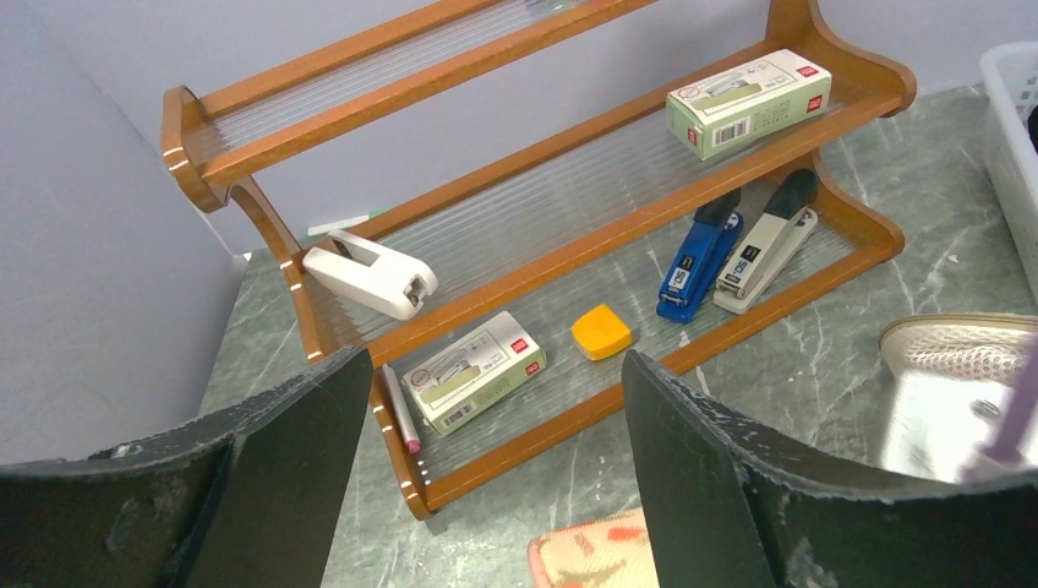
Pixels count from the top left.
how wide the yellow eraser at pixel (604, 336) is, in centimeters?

The yellow eraser at pixel (604, 336): about 4.6 centimeters.

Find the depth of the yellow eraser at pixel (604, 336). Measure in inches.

Its depth is about 18.4 inches.

